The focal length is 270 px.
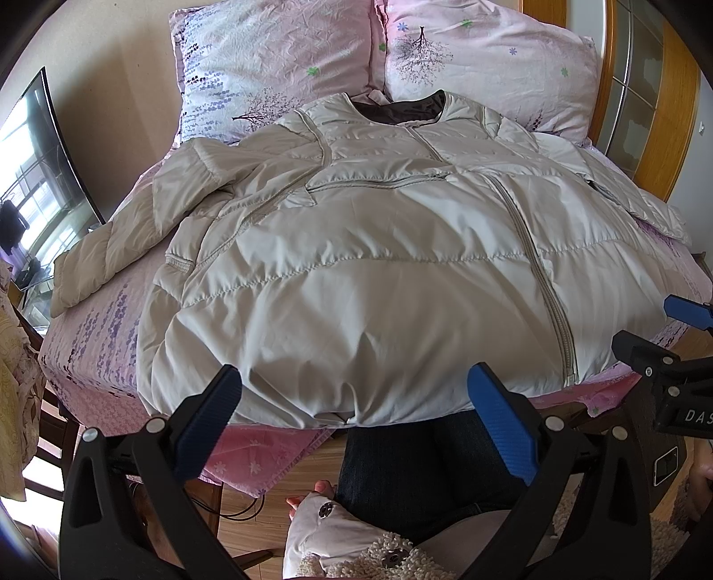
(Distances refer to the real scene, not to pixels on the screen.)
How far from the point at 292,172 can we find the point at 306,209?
0.076 metres

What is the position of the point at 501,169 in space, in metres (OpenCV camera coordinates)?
(0.154, -0.128, 0.238)

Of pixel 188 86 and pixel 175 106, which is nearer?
pixel 188 86

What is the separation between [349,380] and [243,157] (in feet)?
0.979

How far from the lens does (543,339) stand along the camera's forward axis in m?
0.134

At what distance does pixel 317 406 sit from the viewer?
10.5 cm

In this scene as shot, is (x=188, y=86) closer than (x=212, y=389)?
No

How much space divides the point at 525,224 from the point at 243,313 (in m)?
0.211

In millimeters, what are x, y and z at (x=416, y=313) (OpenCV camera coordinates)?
(29, 10, 128)

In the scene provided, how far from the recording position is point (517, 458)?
6.1 centimetres

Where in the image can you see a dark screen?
(39, 170)

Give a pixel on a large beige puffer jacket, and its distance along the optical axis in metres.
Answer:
(356, 249), 0.160 metres

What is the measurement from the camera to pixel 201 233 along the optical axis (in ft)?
0.702

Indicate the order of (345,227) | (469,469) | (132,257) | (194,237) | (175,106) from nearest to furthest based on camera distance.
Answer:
(345,227) < (194,237) < (132,257) < (469,469) < (175,106)

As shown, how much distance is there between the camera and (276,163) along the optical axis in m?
0.280

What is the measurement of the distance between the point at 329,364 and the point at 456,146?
362 millimetres

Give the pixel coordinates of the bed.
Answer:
(93, 339)

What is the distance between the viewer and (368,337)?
11.4 cm

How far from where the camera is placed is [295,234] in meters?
0.167

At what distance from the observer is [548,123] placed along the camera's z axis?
41.0cm
